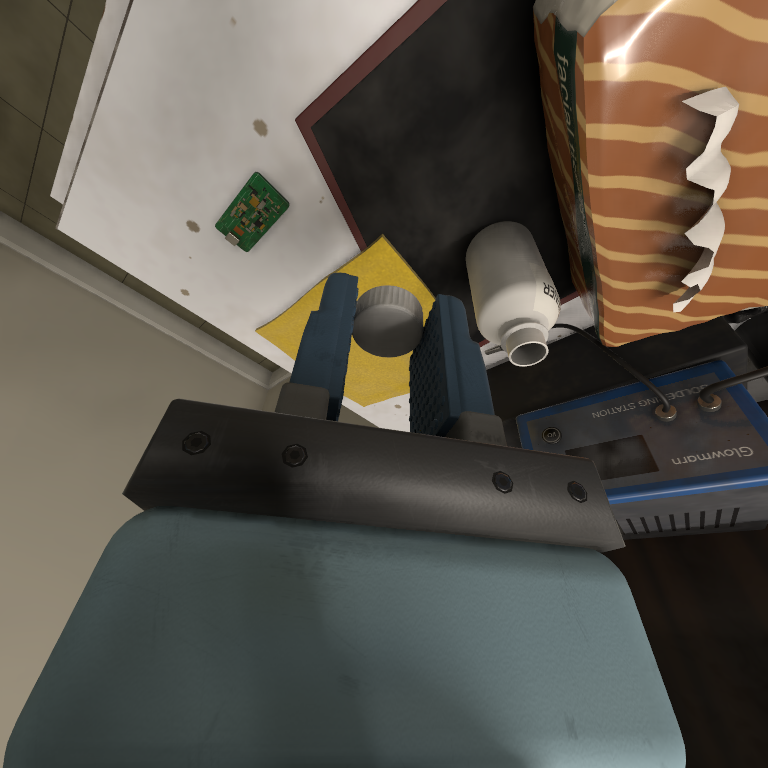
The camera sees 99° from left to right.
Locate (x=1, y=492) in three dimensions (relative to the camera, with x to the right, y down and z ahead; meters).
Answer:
(-0.998, 0.283, 0.845)

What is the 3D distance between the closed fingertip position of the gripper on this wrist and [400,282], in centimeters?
17.0

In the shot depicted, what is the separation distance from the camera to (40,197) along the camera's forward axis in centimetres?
100.5

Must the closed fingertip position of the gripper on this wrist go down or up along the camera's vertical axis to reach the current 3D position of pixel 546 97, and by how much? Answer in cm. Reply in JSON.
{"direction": "up", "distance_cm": 12.3}

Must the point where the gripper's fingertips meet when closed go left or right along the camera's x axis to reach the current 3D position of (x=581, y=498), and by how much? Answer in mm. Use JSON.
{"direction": "right", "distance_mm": 41}

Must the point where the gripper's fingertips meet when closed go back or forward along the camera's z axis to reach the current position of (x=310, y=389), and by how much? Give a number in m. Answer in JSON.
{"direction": "back", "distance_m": 0.051}

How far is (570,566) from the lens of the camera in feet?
0.20

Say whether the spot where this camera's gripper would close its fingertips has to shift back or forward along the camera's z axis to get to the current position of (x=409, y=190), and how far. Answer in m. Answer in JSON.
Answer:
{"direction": "forward", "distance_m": 0.101}

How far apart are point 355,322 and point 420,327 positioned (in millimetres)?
24

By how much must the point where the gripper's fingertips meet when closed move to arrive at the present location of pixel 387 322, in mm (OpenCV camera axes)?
(0, 1, -9)

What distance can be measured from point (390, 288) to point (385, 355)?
0.090 feet

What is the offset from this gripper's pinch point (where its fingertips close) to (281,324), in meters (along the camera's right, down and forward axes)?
(-0.108, -0.038, 0.208)

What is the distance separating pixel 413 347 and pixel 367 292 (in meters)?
0.03

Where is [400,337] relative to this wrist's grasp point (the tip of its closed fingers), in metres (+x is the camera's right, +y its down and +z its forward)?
(0.005, 0.006, -0.003)

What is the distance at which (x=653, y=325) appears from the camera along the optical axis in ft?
0.71

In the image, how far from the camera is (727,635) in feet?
1.10

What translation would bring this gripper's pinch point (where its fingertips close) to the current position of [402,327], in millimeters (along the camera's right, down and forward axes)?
(6, 3, -8)

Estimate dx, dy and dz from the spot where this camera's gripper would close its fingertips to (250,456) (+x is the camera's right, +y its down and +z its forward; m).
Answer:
(-0.026, 0.038, -0.069)

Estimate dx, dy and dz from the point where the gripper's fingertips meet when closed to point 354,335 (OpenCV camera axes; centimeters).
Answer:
(-1.3, 0.5, -0.3)

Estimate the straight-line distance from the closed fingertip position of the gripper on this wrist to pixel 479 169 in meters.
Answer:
0.16
